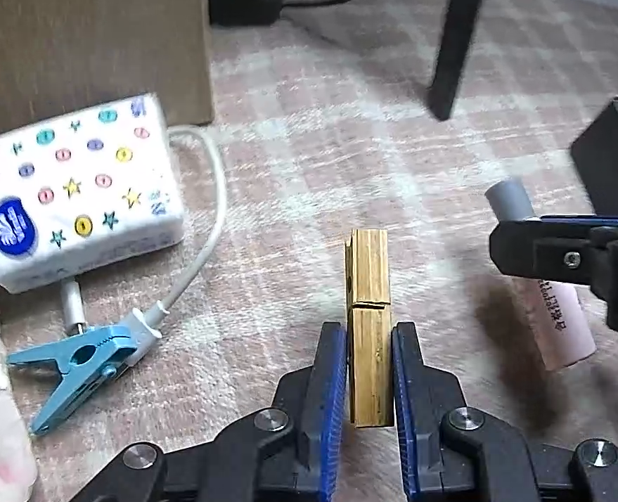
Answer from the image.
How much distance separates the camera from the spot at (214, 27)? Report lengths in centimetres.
It's 19.9 centimetres away.
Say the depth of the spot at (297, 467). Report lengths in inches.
Roughly 2.8 inches from the viewpoint.
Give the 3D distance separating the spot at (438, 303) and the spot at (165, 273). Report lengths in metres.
I get 0.104 metres.
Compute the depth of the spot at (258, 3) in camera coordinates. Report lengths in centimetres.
19.5 centimetres.
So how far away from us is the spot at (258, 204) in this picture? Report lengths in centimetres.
Approximately 16.8 centimetres.
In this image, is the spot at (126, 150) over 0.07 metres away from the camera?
Yes.
